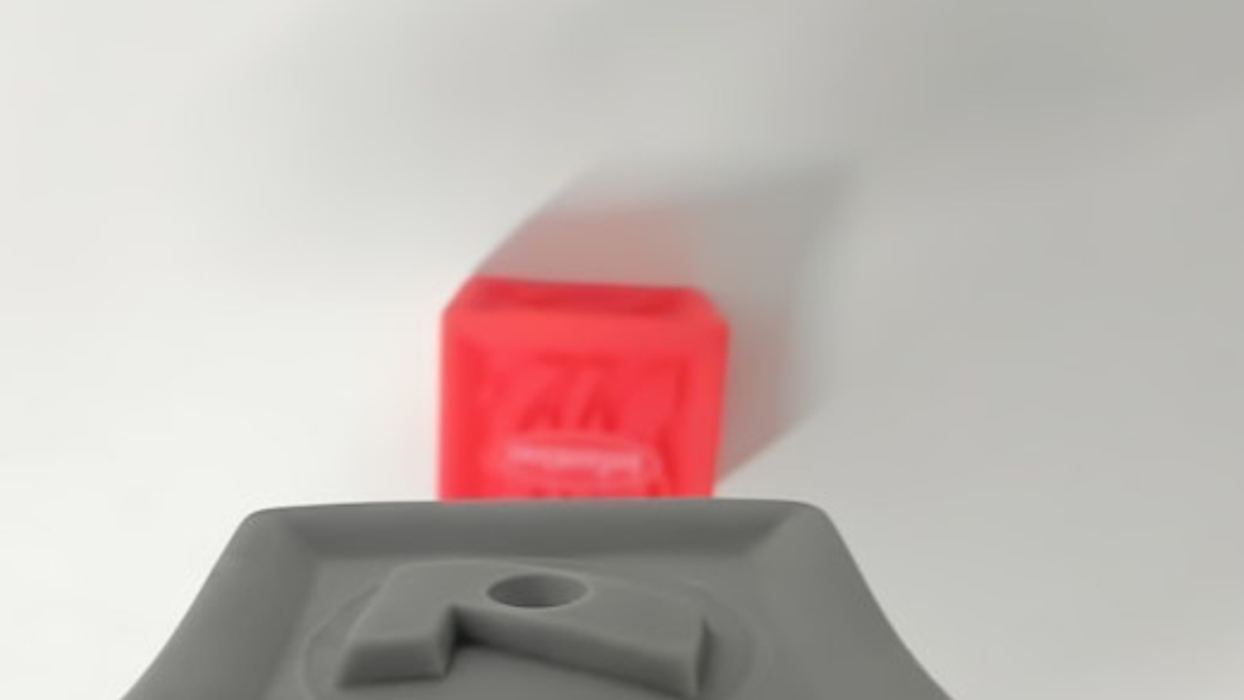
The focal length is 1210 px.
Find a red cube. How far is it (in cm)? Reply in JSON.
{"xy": [581, 390], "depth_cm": 23.0}
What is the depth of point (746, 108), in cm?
26.2
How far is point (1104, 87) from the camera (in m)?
0.260
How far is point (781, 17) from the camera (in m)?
0.257
